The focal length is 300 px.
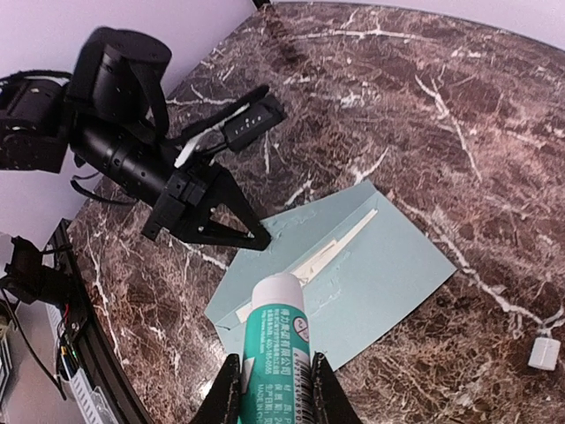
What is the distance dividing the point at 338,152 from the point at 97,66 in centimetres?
25.7

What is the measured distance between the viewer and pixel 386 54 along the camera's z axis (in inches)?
14.68

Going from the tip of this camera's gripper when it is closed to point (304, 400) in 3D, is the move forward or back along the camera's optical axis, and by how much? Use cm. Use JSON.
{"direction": "back", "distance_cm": 2.1}

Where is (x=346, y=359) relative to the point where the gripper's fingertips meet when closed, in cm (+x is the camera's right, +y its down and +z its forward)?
(6.1, 7.4, 13.9)

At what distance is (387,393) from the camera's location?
20.7 centimetres

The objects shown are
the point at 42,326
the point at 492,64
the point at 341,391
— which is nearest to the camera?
the point at 341,391

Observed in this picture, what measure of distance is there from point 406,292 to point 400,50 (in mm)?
332

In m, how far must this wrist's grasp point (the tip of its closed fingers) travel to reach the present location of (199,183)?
0.15

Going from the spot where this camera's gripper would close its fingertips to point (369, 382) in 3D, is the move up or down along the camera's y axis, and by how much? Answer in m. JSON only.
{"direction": "down", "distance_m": 0.090}

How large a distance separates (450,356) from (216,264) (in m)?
0.26

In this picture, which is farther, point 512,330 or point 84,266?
point 84,266

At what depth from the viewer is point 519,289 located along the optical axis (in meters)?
0.19

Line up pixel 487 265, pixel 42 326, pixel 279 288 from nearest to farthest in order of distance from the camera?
pixel 279 288, pixel 487 265, pixel 42 326

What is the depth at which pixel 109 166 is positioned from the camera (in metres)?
0.22

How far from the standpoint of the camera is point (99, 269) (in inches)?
17.08

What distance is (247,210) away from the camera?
25.6cm

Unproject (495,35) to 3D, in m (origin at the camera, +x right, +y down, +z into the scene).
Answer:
(0.321, -0.256, 0.304)

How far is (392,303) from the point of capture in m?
0.24

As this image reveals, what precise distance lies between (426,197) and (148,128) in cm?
25.8

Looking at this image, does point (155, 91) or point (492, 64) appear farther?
point (492, 64)

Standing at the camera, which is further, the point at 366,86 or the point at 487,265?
the point at 366,86

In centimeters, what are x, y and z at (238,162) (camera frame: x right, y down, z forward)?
(-4.7, -6.5, 39.4)

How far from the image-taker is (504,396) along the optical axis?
0.527 ft

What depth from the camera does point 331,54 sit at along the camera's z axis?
419mm

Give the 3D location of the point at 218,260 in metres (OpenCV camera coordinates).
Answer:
(-0.064, 0.054, 0.339)

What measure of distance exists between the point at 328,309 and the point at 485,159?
217 mm

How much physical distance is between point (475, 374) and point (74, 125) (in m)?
0.39
